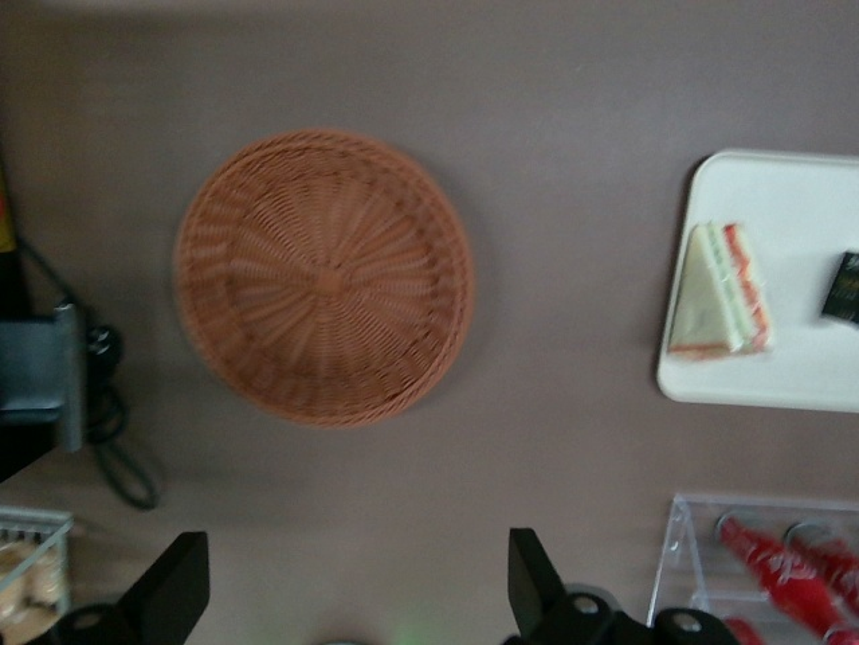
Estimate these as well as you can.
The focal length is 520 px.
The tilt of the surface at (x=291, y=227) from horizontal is 3 deg.
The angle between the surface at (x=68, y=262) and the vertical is 90 deg.
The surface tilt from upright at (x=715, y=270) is 77 deg.
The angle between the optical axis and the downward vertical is 14 deg.
